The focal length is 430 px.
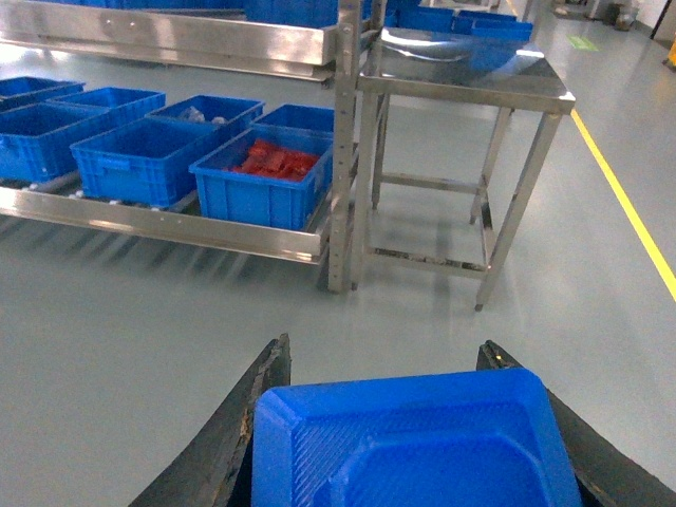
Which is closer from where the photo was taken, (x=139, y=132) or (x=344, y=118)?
(x=344, y=118)

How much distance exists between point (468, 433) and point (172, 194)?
143.4 centimetres

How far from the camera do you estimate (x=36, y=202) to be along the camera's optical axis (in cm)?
135.4

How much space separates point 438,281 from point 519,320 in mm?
326

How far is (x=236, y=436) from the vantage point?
6.8cm

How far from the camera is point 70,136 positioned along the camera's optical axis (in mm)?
1492

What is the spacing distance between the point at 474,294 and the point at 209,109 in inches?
59.40

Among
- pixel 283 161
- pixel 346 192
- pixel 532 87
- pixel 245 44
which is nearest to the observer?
pixel 245 44

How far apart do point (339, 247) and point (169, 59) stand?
28.62 inches

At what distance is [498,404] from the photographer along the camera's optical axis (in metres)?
0.07

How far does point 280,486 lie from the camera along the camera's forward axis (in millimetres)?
59

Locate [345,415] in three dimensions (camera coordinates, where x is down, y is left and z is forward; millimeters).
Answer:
(22, 0, 63)

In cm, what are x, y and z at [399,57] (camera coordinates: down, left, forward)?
(-62.1, -15.5, 127.2)

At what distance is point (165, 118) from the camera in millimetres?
1636

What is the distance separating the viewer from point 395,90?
3.614 feet

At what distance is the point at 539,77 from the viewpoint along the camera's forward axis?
1182 mm

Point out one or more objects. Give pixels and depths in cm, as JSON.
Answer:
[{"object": "bottom shelf", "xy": [158, 217], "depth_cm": 130.7}]

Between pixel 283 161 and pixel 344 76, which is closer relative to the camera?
pixel 344 76
